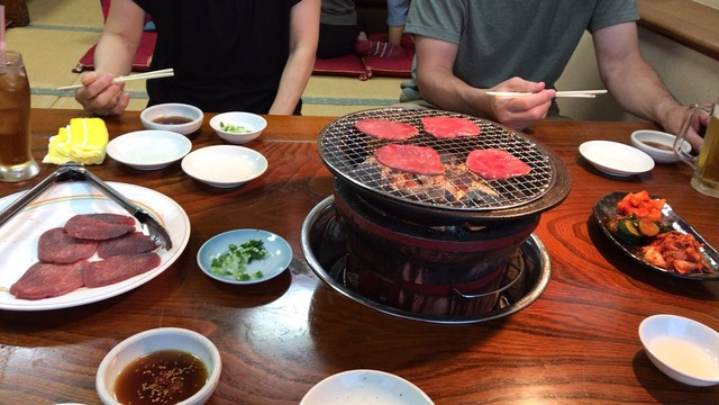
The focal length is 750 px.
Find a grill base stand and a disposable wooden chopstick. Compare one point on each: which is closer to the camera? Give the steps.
Grill base stand: pixel (335, 271), depth ~ 105.2 cm
Disposable wooden chopstick: pixel (558, 93), depth ~ 119.1 cm
Depths: 105.2 < 119.1
Closer: grill base stand
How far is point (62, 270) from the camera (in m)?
0.874
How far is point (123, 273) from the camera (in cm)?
86.9
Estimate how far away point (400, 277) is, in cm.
92.0
